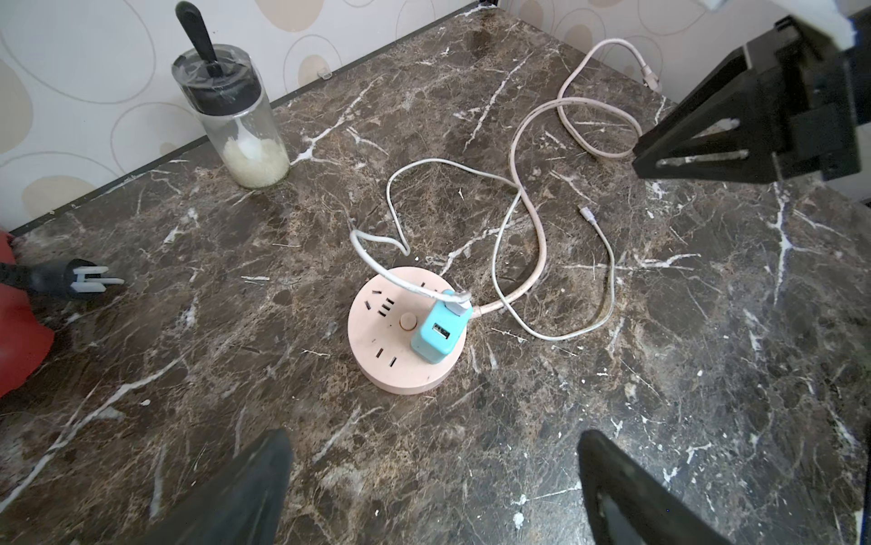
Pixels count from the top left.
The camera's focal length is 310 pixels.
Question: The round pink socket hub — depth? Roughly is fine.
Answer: 10 inches

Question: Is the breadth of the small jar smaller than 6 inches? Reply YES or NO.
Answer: YES

